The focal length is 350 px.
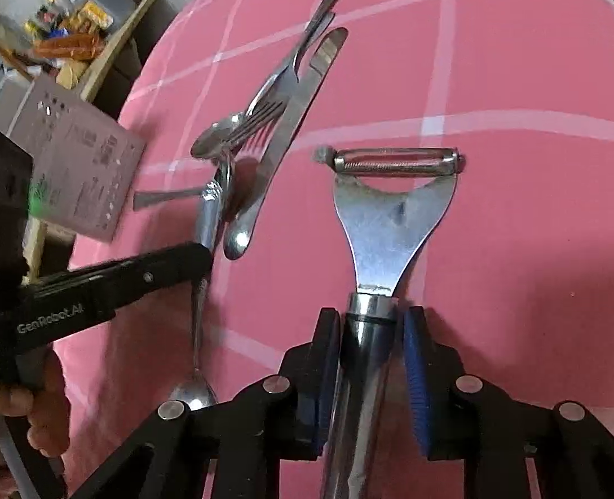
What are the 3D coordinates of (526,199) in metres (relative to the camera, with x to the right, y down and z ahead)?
(0.071, -0.016, 0.096)

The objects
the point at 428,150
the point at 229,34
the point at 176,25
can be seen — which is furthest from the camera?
the point at 176,25

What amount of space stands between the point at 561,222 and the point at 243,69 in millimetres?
229

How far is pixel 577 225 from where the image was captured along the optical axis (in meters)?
0.085

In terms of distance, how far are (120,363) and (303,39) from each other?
0.250 meters

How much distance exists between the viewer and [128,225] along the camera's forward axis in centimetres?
26.1

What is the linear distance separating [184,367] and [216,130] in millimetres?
144

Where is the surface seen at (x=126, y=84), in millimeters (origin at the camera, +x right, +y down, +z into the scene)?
(-498, -419, 760)

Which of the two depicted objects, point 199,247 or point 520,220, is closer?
point 520,220

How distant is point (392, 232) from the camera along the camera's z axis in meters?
0.121

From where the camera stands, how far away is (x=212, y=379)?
16.2 centimetres

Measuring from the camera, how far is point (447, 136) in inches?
4.66

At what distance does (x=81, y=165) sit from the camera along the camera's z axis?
24.1 centimetres

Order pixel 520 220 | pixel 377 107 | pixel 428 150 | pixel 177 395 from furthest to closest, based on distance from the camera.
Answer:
1. pixel 177 395
2. pixel 377 107
3. pixel 428 150
4. pixel 520 220

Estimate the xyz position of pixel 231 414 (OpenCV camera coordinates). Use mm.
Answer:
(-19, 38, 73)

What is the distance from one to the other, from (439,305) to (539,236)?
0.131 feet

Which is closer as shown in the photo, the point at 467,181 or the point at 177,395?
the point at 467,181

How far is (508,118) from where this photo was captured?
104mm

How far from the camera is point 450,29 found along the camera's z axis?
134mm

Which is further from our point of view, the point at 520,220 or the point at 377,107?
the point at 377,107

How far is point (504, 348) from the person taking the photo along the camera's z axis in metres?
0.092

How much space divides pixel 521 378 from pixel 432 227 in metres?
0.059
